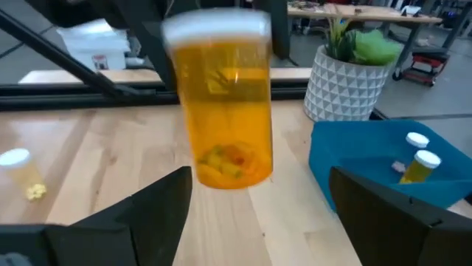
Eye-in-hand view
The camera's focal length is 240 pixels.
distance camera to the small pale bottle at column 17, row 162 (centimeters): 24.7
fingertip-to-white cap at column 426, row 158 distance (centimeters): 30.0
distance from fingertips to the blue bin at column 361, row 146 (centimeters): 32.7
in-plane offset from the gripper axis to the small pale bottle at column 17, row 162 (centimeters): 24.0 left, 5.9 down
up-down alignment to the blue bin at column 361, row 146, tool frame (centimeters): 9.5 down
